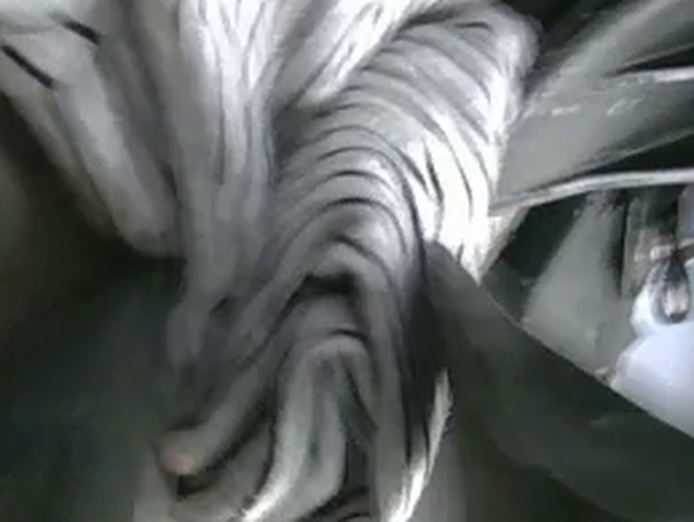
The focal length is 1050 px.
1. Please report the distance between the lens and the spot at 156,311. In millimeters, please. A rough figure will do.
Approx. 134 mm.
2. Find the depth of the spot at 127,207. In millimeters, please. A rough figure will do.
Approx. 125 mm.
3. How far back is the spot at 644,330 relative to the spot at 620,485, as seen by the camera? In millimeters, please. A rough figure will do.
Approx. 379 mm.
4. I want the depth gap: how far behind the underwear near 301,413 is the spot at 526,319? In millimeters, please. A rough figure will do.
Approx. 208 mm.
5. Estimate depth: the spot at 245,49. In millimeters, please. A rough figure will do.
Approx. 116 mm.
6. What is the depth value of the spot at 129,17? In millimeters, please. A rough figure will do.
Approx. 108 mm.
7. Determine the distance from the spot at 620,485 to the underwear near 301,413. In millimeters, please. A rough figure will do.
Approx. 60 mm.
